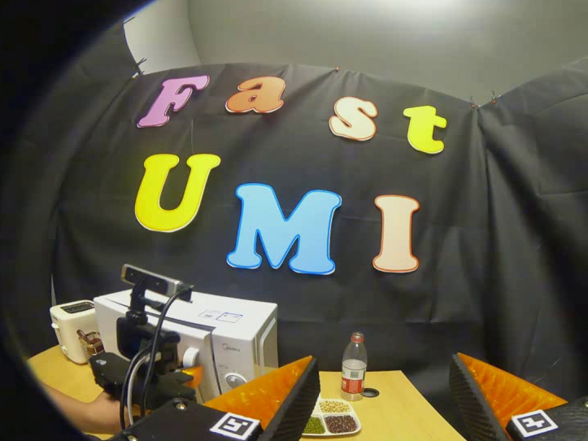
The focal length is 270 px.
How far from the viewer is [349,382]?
1.679 feet

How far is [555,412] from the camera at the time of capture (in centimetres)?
2.8

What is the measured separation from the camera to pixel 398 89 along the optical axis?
0.973m

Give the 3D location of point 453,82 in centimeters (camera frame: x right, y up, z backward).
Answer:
(75.2, 89.6, -103.7)

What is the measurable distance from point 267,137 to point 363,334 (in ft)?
2.758

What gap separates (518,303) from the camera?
541 mm

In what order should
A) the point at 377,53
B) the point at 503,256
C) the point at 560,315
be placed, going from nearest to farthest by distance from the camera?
1. the point at 560,315
2. the point at 503,256
3. the point at 377,53

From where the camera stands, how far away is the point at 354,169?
883 mm

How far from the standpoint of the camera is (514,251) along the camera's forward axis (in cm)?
61.5

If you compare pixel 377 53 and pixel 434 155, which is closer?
pixel 434 155

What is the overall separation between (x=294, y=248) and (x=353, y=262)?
19.9 centimetres

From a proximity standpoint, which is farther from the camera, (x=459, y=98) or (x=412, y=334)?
(x=459, y=98)

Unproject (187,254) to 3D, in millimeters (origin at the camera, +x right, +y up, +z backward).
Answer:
(-371, -113, -832)

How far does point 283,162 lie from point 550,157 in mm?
923

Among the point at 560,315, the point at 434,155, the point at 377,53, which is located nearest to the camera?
the point at 560,315

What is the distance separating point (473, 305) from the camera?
71.5cm

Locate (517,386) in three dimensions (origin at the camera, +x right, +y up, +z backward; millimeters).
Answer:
(91, -84, -59)

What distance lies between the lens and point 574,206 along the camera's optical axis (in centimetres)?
41.5

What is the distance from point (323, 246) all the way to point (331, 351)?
0.391 m

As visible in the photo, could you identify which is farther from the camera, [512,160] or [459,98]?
[459,98]

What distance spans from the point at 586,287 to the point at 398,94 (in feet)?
3.614

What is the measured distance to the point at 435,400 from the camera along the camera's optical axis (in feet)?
1.978

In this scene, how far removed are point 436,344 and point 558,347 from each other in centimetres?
43.3
